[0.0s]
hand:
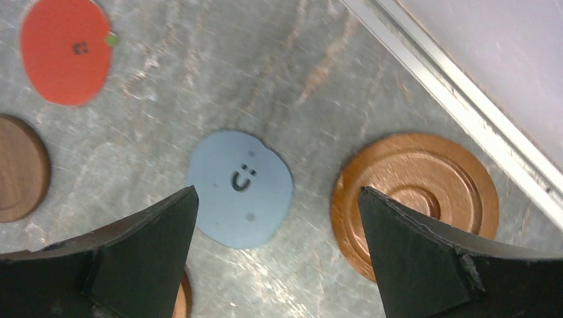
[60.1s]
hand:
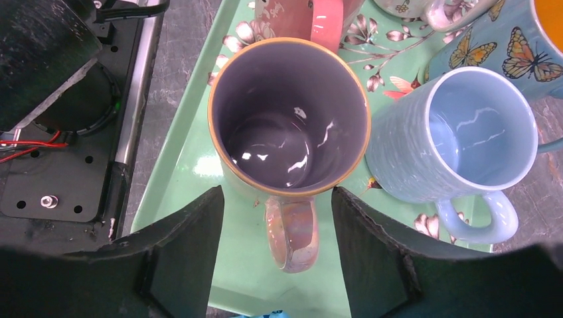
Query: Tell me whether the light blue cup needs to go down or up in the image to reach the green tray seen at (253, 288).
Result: Down.
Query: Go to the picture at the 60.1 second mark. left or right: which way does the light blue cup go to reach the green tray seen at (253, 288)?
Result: Left.
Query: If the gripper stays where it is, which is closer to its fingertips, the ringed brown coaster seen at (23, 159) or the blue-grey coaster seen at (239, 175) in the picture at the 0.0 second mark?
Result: The blue-grey coaster.
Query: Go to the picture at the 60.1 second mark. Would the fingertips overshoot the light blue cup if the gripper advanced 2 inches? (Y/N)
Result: N.
